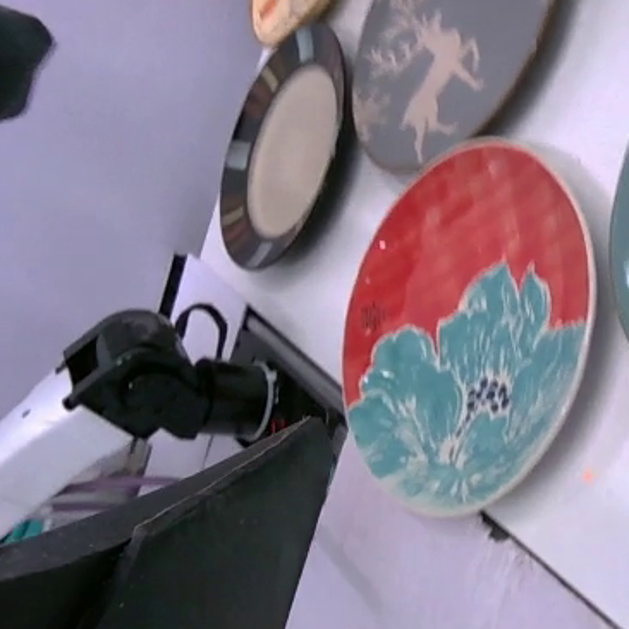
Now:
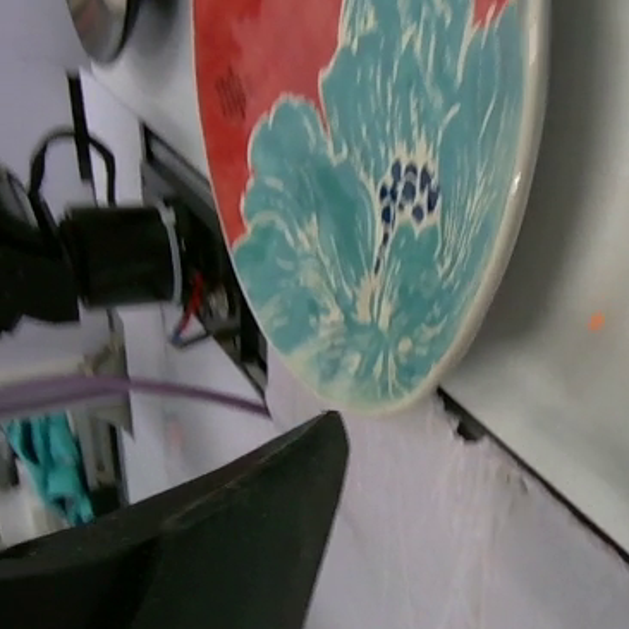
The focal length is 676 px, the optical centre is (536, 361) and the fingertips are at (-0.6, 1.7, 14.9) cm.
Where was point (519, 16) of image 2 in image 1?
[577, 333]
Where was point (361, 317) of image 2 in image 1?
[442, 460]
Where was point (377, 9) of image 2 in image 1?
[488, 301]
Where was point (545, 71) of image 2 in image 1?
[586, 360]
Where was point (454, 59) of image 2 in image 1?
[532, 338]
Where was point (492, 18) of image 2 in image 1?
[559, 327]
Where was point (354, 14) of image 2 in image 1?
[473, 299]
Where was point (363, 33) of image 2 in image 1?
[477, 310]
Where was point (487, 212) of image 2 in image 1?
[543, 414]
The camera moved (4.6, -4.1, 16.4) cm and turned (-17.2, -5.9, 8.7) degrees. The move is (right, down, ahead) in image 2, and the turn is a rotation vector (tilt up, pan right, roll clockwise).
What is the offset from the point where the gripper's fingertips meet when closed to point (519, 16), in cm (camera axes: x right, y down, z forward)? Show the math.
Same point in image 1: (577, 333)
Lens distortion: small
Without the rotation = (577, 333) rotated by (17.2, 5.9, -8.7) degrees = (631, 108)
Shift in x = 631 - 519 = 112 px
Pixels from centre = 631 - 536 = 95 px
Depth = (focal length * move right - pixels from centre * move ahead) / shift = (676 * 4.6 - 95 * 16.4) / 112 = (3109.6 - 1558) / 112 = 1551.6 / 112 = 13.9 cm
Right of the camera = (x - centre x) * depth / focal length = (519 - 536) * 13.9 / 676 = -0.3 cm
Down from the camera = (y - centre y) * depth / focal length = (16 - 361) * 13.9 / 676 = -7.1 cm
From the fingertips = (right, down, depth) - fingertips = (-0.3, -7.1, 13.9) - (-0.6, 1.7, 14.9) = (0.3, -8.8, -1.0) cm
Is that point where the fingertips would close? no
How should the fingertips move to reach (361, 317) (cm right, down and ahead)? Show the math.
Same point in image 1: (442, 460)
Lens distortion: small
Without the rotation = (442, 460) rotated by (17.2, 5.9, -8.7) degrees = (513, 264)
Shift in x = 513 - 361 = 152 px
Pixels from centre = 513 - 536 = -23 px
Depth = (focal length * move right - pixels from centre * move ahead) / shift = (676 * 4.6 - (-23) * 16.4) / 152 = (3109.6 - (-377.2)) / 152 = 3486.8 / 152 = 22.9 cm
Right of the camera = (x - centre x) * depth / focal length = (361 - 536) * 22.9 / 676 = -5.9 cm
Down from the camera = (y - centre y) * depth / focal length = (317 - 361) * 22.9 / 676 = -1.5 cm
From the fingertips = (right, down, depth) - fingertips = (-5.9, -1.5, 22.9) - (-0.6, 1.7, 14.9) = (-5.3, -3.2, 8.0) cm
Is that point where the fingertips would close? no
